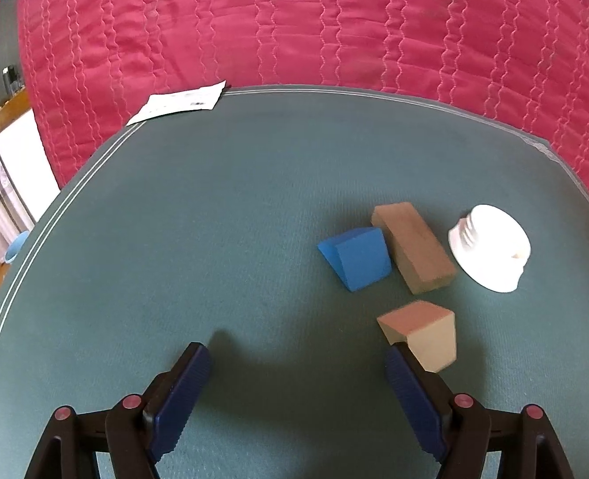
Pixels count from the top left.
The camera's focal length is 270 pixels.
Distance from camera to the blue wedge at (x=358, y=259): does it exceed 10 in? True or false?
False.
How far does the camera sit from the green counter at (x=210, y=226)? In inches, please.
Around 7.1 in.
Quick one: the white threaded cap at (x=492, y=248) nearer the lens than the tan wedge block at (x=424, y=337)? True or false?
False.
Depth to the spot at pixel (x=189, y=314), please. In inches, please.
Around 5.3 in.
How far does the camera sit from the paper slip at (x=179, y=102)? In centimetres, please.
Around 35.9 cm.
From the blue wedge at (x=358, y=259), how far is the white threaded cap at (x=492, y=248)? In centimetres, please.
Around 8.7 cm.
